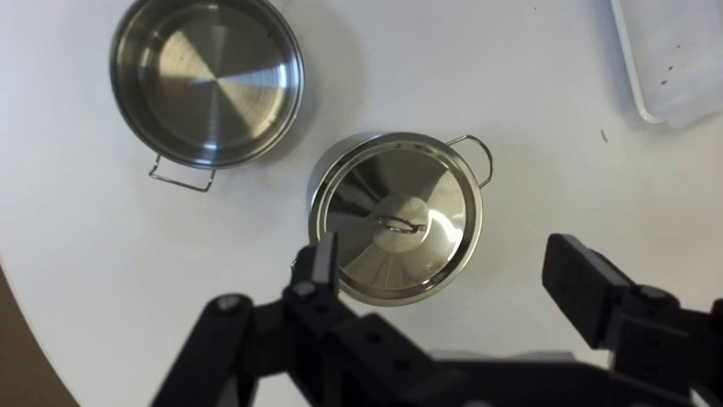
Is the distance from the camera to the steel lid at x=388, y=260 smaller than the distance from the camera to the translucent tray at x=686, y=39?
[A] Yes
[B] No
[A] Yes
The point at x=21, y=276 — depth?
[A] 606 mm
[B] 277 mm
[C] 126 mm
[B] 277 mm
As seen in the photo, which lies farther from the camera: the point at x=329, y=263 or the point at x=672, y=195?
[A] the point at x=672, y=195
[B] the point at x=329, y=263
[A] the point at x=672, y=195
When you look at this photo, can you tell me which of the two, the point at x=470, y=14 or the point at x=95, y=14, is positioned farther away from the camera that took it?
[A] the point at x=470, y=14
[B] the point at x=95, y=14
[A] the point at x=470, y=14
